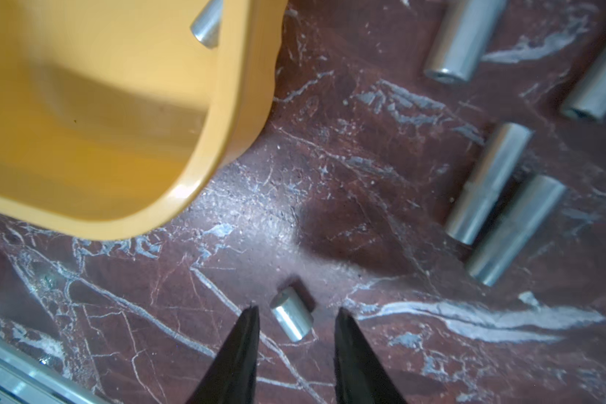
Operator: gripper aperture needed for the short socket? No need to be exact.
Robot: 16 mm
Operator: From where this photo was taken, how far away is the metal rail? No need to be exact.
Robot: 214 mm
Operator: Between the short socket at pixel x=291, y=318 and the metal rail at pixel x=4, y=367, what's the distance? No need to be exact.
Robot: 275 mm
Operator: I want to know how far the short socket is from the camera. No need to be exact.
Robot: 132 mm
